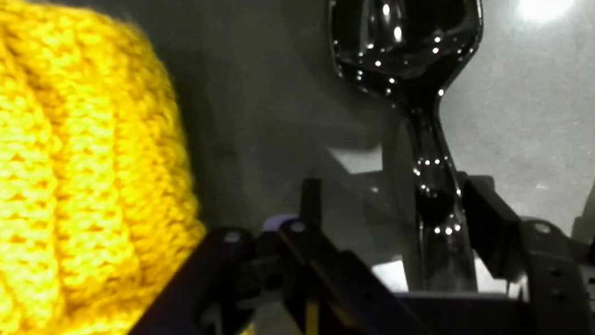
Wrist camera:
Depth reading at the spot at pixel [433, 194]? (in inches) A rough figure will do.
approximately 6 inches
which of the spot at pixel [563, 214] and the spot at pixel [158, 144] does the camera see from farther away
the spot at pixel [563, 214]
If you stretched a string from the spot at pixel [20, 169] straight to the spot at pixel [158, 144], how long would it be? (in inches) A rough figure will do.
approximately 2 inches
the depth at the spot at pixel [123, 250]? (in inches) A rough figure will do.
approximately 6 inches
Would you say the spot at pixel [20, 169] or the spot at pixel [198, 248] is farther from the camera?
the spot at pixel [20, 169]
Tell me how far into the scene the spot at pixel [22, 247] sits, measured from the camera. (in inches) A rough figure will do.
approximately 6 inches
So how far is the spot at pixel [198, 248] from the spot at pixel [123, 250]? (in inches) A rough figure will do.
approximately 2 inches
